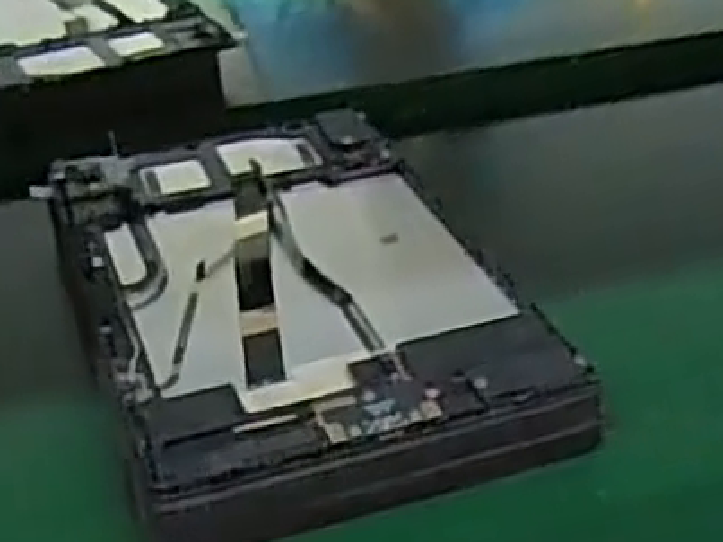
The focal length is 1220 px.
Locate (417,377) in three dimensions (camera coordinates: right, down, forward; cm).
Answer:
(1.8, 3.5, 40.4)

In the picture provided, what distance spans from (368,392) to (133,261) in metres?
0.13

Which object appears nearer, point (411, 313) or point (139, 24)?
point (411, 313)

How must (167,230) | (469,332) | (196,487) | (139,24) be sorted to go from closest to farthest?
(196,487) → (469,332) → (167,230) → (139,24)

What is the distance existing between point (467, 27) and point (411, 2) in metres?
0.09

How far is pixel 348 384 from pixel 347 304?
0.06m

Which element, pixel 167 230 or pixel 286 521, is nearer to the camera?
pixel 286 521

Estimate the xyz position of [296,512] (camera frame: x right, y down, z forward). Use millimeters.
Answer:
(-20, 73, 371)

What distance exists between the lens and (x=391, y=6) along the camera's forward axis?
1.45 meters

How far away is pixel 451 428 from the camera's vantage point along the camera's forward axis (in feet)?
1.27

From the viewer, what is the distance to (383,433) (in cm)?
38.3

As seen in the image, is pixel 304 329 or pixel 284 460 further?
pixel 304 329

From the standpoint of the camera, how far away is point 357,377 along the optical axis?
1.336ft

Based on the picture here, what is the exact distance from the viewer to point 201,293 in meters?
0.46

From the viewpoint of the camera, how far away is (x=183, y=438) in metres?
0.38

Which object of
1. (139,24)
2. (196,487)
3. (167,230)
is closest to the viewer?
(196,487)

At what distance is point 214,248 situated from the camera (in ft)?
1.62

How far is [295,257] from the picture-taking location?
480 mm

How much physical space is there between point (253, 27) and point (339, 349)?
0.99 meters

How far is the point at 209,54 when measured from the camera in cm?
70.3

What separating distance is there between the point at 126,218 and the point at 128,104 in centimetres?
18.7

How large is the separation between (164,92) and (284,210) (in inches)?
8.32

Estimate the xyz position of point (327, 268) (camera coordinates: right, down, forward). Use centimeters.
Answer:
(-1.3, -0.1, 47.3)
